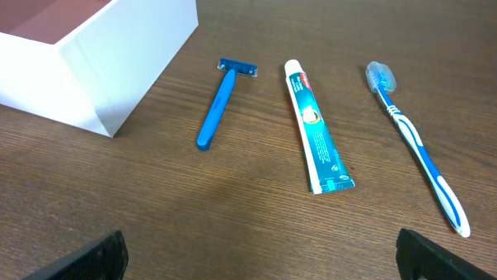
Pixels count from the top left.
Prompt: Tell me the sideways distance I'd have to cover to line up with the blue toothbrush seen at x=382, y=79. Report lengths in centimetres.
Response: right by 13.3

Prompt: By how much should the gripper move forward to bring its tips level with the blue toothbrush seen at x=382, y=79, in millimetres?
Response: 217

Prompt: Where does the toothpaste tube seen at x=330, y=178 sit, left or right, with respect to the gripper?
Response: right

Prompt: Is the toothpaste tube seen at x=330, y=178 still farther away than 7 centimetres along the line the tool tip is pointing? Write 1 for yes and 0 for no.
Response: 1

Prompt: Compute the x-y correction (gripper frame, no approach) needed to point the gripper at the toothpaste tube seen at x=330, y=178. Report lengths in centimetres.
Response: right by 6.0, down by 4.2

